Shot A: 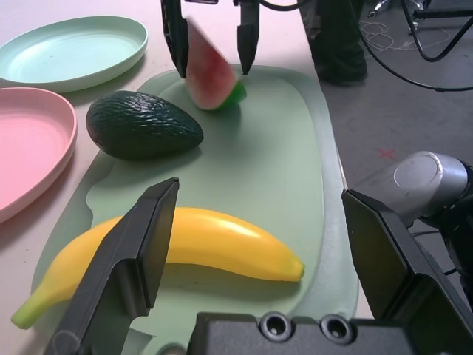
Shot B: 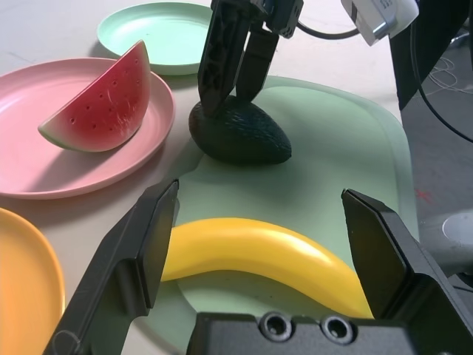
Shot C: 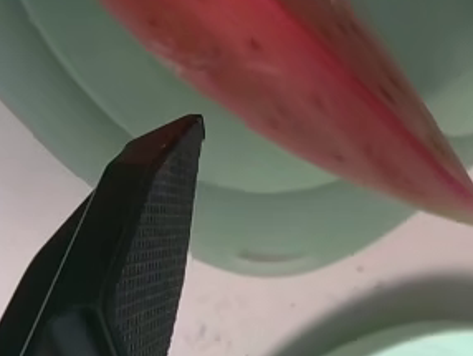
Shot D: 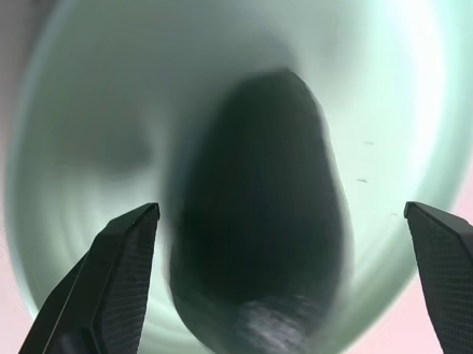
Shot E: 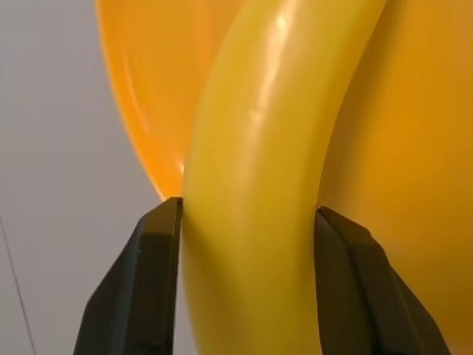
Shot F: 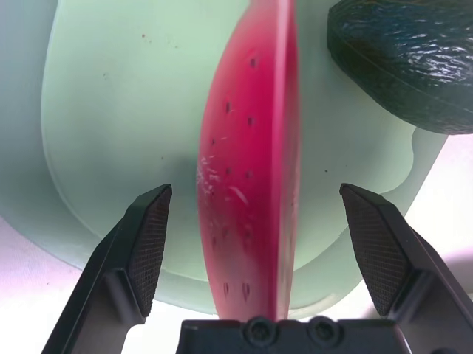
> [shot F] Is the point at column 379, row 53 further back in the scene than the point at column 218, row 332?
Yes.
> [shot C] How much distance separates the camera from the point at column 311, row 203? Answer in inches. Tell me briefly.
8.3 inches.
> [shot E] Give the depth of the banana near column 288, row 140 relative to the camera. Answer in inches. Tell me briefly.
4.4 inches, roughly.
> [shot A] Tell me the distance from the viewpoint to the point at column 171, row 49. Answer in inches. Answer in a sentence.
I'd estimate 11.2 inches.
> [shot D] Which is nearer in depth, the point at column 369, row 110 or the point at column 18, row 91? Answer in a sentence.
The point at column 18, row 91 is closest.
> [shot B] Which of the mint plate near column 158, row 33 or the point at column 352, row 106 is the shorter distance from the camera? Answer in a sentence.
The point at column 352, row 106 is the nearer one.
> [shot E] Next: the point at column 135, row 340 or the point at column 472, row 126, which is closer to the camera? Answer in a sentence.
That's the point at column 135, row 340.
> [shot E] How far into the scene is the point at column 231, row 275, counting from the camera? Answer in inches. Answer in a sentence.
That's 4.5 inches.
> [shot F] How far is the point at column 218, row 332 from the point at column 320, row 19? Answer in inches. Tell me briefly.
Approximately 5.3 inches.
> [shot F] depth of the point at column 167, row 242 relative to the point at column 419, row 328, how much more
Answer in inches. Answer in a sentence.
Depth difference is 2.5 inches.
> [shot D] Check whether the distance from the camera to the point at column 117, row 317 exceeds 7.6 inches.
No.
